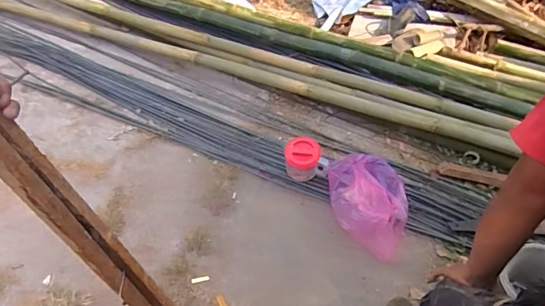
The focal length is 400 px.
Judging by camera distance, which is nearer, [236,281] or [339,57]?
[236,281]

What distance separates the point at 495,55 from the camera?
197.2 cm

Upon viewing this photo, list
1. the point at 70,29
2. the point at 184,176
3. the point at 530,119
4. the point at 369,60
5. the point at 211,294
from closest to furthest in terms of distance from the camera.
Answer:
the point at 530,119 < the point at 211,294 < the point at 184,176 < the point at 369,60 < the point at 70,29

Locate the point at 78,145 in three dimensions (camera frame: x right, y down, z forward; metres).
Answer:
(-0.841, -0.033, 1.713)

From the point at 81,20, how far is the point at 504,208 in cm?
217.5

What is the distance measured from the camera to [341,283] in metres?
1.40

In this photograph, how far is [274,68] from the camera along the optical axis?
187.5 cm

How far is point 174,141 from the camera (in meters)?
1.73

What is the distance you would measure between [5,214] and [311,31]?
59.43 inches

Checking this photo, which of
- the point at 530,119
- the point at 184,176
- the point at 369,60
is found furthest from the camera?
the point at 369,60

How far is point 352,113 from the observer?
1.82m

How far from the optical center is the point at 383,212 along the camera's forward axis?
143.9cm

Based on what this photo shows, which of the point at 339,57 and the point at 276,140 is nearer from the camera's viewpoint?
the point at 276,140

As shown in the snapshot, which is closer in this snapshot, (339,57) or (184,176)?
(184,176)

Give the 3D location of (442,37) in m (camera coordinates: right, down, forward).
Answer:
(0.853, -0.584, 2.019)

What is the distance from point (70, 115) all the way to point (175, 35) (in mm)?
621

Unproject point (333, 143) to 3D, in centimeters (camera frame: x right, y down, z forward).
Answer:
(26.7, -4.2, 176.2)

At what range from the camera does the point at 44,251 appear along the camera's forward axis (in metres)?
1.41

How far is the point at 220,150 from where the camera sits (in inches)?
67.37

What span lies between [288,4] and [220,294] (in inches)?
66.15

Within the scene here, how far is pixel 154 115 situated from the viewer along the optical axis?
1810 mm

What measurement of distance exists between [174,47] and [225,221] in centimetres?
97.1

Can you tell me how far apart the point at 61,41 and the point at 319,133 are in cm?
144.9
